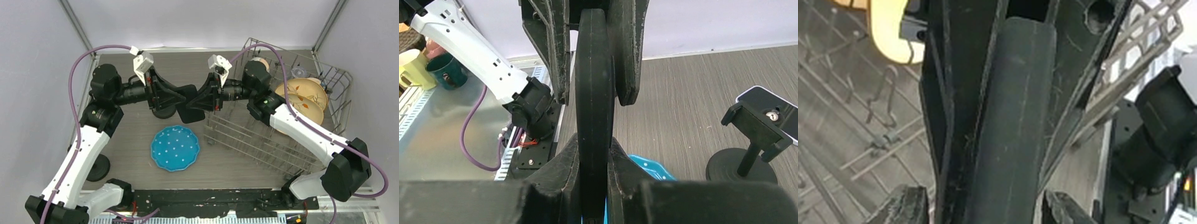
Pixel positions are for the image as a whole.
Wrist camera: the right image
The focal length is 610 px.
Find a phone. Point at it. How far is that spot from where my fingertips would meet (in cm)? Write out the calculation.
Where the fingertips would meet: pixel (982, 196), depth ≈ 14.9 cm
Phone: pixel (995, 212), depth ≈ 11.3 cm
Ahead = object depth - fingertip depth = 11.3 - 14.9 = -3.6 cm
Right of the fingertips ≈ 0.3 cm
Down from the fingertips ≈ -0.1 cm
Straight-line distance = √(ahead² + right² + down²) = √((-3.6)² + 0.3² + (-0.1)²) = 3.6 cm
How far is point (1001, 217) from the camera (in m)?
0.11
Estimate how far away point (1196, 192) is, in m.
0.70
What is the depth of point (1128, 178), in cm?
65.6
